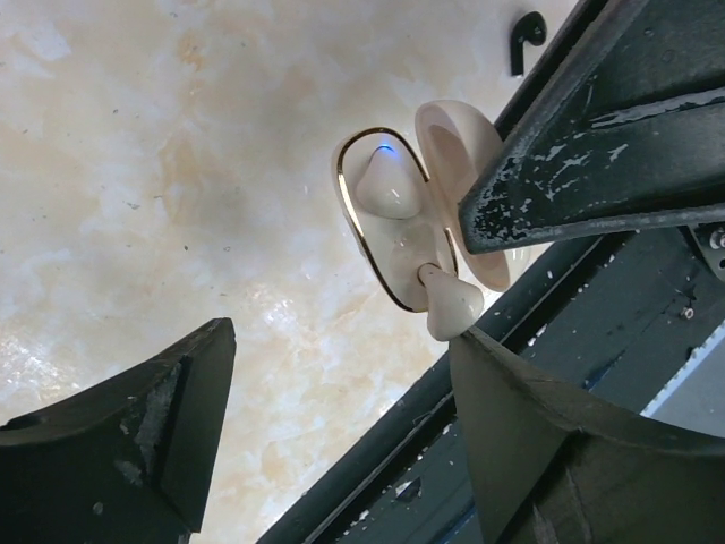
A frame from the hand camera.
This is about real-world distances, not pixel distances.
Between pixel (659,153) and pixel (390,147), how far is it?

6.0 centimeters

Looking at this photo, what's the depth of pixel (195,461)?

11.0 centimeters

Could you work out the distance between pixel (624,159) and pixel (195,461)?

11.5 centimeters

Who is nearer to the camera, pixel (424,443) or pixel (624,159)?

pixel (624,159)

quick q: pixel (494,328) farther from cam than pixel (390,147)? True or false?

true

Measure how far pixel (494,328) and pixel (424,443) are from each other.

8.4 centimeters

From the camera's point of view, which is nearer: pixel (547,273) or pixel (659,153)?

pixel (659,153)

